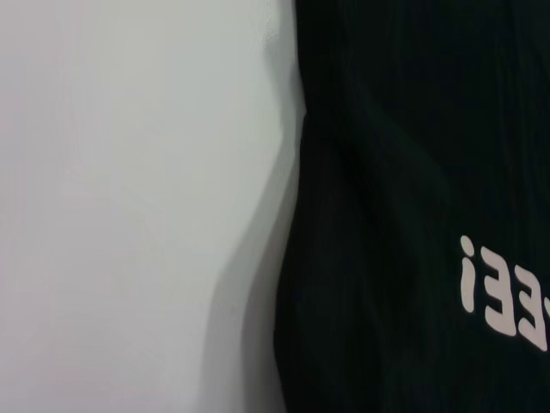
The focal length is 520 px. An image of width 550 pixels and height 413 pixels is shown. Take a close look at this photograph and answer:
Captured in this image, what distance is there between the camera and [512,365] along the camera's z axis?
0.316 m

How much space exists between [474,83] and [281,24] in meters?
0.202

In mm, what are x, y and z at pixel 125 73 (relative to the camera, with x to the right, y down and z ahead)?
(-57, -54, 210)

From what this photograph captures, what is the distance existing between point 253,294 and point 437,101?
0.228 metres

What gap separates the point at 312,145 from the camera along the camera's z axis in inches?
10.26

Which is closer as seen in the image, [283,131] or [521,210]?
[283,131]

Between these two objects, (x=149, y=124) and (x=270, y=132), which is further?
(x=270, y=132)

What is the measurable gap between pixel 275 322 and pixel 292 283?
0.018 meters

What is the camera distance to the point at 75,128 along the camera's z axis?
0.188 m

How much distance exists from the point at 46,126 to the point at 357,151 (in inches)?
5.51

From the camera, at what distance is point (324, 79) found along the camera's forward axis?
269 millimetres

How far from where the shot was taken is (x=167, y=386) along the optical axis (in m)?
0.177

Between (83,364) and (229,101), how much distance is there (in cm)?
13.2

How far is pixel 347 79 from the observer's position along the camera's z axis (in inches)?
10.38

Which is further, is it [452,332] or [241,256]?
[452,332]

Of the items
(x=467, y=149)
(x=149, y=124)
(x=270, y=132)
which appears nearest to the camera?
(x=149, y=124)

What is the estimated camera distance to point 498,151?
404 millimetres

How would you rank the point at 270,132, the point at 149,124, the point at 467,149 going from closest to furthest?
the point at 149,124 → the point at 270,132 → the point at 467,149

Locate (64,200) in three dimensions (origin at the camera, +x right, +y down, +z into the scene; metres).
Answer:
(-0.069, -0.003, 0.176)

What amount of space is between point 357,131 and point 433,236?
7.9 cm

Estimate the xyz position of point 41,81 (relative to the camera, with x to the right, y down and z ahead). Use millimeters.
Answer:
(-80, -45, 186)

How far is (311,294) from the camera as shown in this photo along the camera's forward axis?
223 mm

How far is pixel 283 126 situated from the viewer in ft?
0.857
